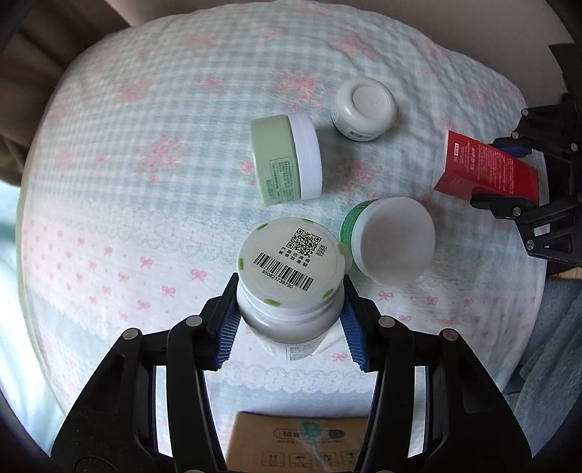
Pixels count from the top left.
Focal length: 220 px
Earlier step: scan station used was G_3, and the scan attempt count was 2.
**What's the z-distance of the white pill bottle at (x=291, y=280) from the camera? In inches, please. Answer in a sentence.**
Seen from the camera, the white pill bottle at (x=291, y=280) lies at a depth of 2.7 inches.

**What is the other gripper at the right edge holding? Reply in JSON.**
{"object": "small red box"}

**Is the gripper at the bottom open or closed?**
The gripper is partly open, with its fingers on either side of a white-lidded container.

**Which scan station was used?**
The scan station used was G_3.

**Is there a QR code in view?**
Yes, there is a QR code on top of a white lid.

